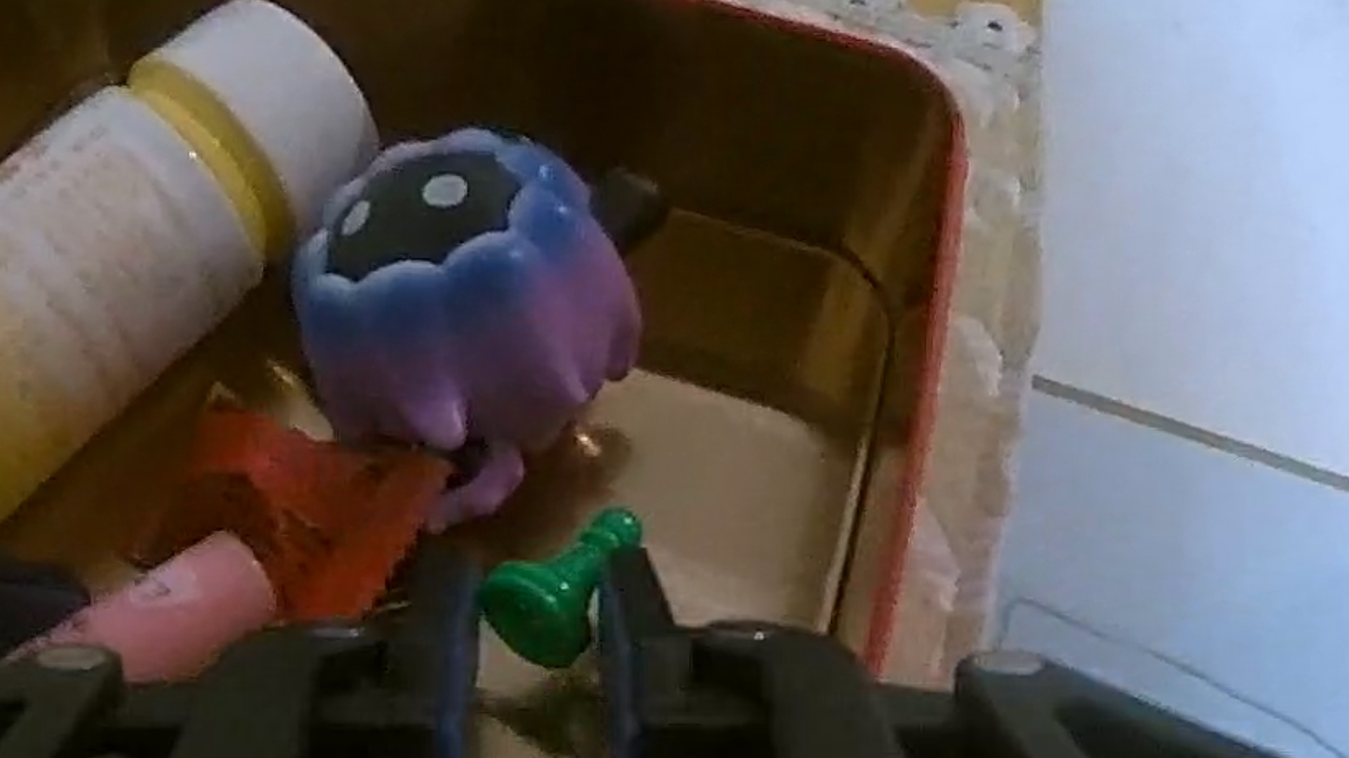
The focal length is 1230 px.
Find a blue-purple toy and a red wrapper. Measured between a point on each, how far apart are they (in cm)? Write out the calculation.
Blue-purple toy: at (464, 303), depth ≈ 16.8 cm
Red wrapper: at (308, 500), depth ≈ 17.4 cm
Difference in the image plane ≈ 3.7 cm
Depth difference = 17.4 − 16.8 = 0.6 cm
Distance = √(difference in the image plane² + depth difference²) = √(3.7² + 0.6²) = 3.7 cm
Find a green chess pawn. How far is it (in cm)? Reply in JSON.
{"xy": [555, 594], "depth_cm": 14.5}
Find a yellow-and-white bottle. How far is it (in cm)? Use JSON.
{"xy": [78, 303], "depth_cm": 17.5}
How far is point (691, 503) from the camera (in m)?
0.208
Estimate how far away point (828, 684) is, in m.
0.089
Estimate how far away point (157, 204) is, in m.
0.184
